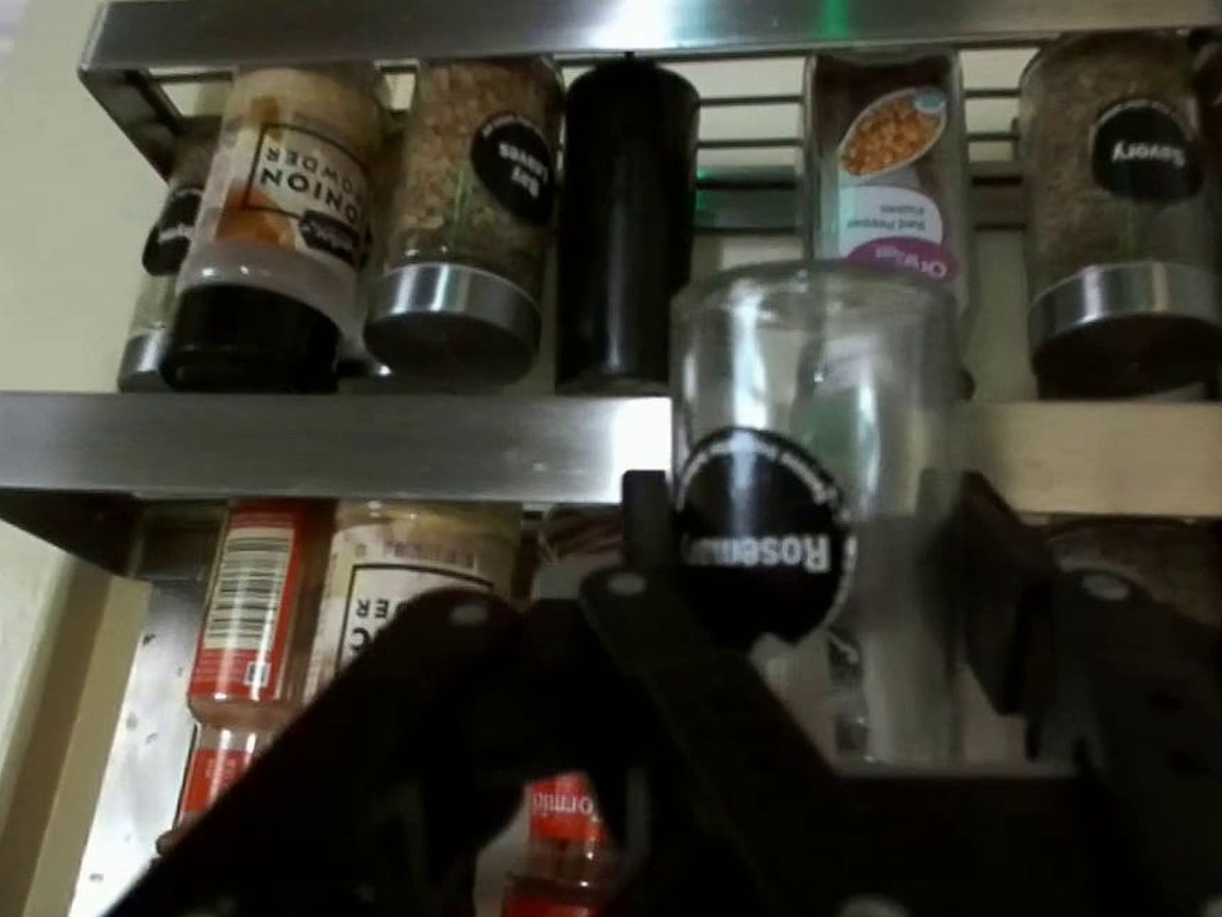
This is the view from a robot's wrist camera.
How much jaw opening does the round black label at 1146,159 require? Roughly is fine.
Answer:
24 mm.
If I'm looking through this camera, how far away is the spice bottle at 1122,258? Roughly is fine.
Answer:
239 mm.
